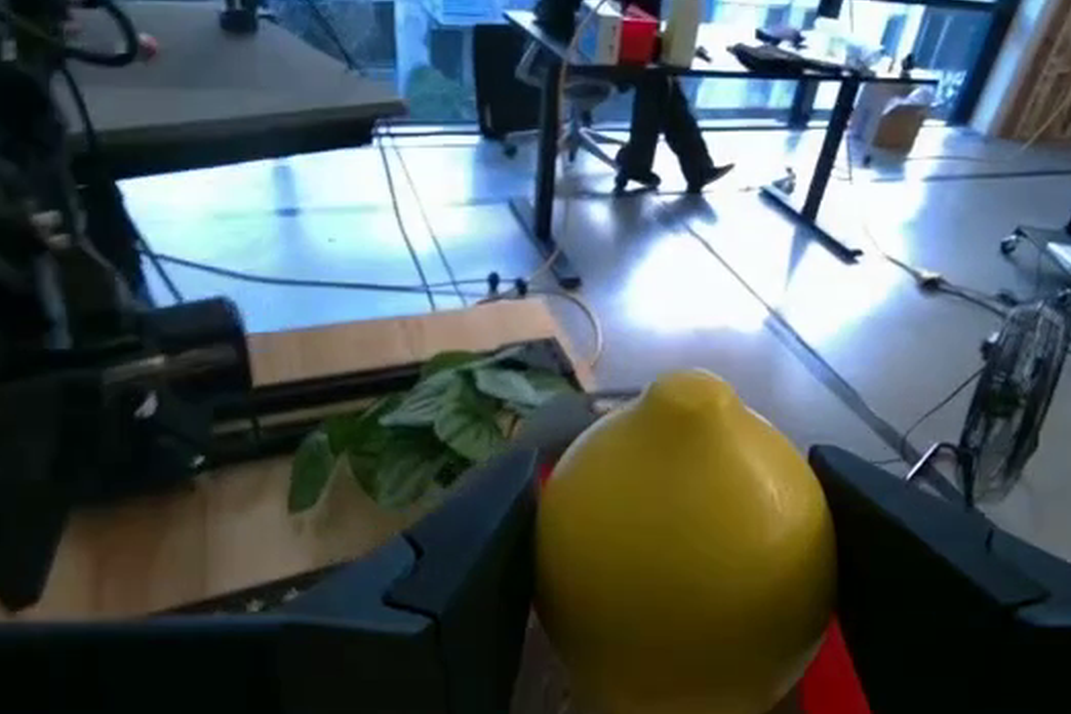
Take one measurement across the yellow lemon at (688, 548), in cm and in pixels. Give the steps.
Actual size ≈ 3.8 cm
Endpoints: (538, 548), (834, 548)
Size in the image = 834 − 538 = 296 px
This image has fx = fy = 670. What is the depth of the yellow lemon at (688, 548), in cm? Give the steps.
Depth = focal length × actual size / size in the image = 670 × 3.8 / 296 = 8.6 cm
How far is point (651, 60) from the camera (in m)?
2.26
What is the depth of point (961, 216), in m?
3.59
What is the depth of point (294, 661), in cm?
3.8
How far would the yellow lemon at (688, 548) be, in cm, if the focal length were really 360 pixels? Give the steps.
Depth = focal length × actual size / size in the image = 360 × 3.8 / 296 = 4.6 cm
